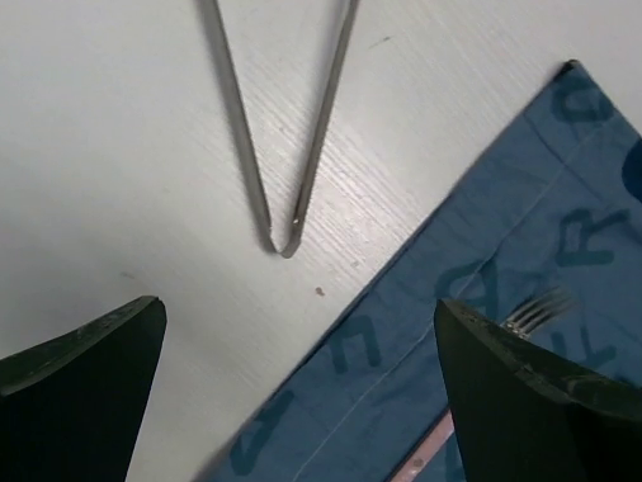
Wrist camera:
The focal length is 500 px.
Please report how much more distance separates the camera from the spot at pixel (401,376) than from the spot at pixel (138,58). Use metres. Leave out the unit. -> 0.048
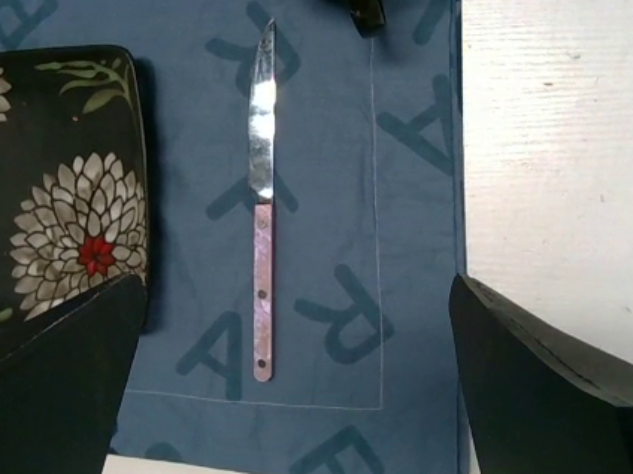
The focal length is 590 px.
Please report how much more distance separates the camera from the spot at pixel (44,252) than from the spot at pixel (538,14). Use metres. Leave out the unit. -> 0.081
